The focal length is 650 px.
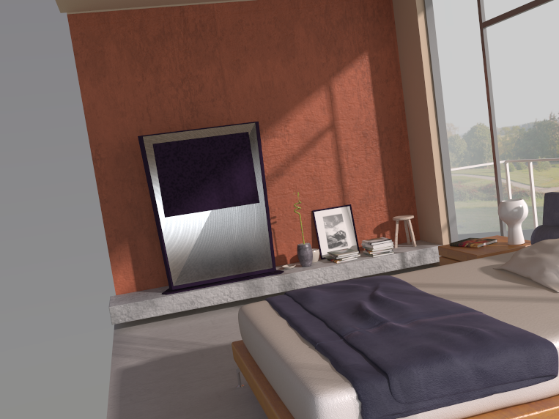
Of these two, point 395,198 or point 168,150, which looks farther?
point 395,198

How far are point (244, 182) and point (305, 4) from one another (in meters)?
2.12

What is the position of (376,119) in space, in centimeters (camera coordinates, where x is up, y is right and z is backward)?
(102, 110, -739)

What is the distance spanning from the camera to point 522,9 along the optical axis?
5312 mm

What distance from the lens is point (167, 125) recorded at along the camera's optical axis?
22.6 feet

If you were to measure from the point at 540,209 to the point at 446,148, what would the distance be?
17.1 m

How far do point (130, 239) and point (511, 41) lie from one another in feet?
62.2

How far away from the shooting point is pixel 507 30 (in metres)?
22.1

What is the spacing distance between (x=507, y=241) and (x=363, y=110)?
278 cm

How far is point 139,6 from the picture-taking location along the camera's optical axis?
6742 millimetres

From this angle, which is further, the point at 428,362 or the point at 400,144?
the point at 400,144

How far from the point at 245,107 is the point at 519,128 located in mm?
17695

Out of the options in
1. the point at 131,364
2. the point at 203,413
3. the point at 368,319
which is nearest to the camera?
the point at 368,319

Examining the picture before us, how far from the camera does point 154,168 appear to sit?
254 inches

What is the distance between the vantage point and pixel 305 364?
2.84 meters

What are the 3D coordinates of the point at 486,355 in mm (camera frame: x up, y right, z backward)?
(-596, 845, -2601)

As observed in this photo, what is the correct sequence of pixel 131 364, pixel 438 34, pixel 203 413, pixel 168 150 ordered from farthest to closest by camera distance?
pixel 438 34 → pixel 168 150 → pixel 131 364 → pixel 203 413

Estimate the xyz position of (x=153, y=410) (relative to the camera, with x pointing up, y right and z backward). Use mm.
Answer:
(-1276, -798, -4121)

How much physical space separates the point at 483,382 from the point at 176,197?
14.5ft

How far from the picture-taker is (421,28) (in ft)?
22.4

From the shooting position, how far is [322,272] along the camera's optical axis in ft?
22.1

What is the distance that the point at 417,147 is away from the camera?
23.9 ft

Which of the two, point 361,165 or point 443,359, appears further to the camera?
point 361,165
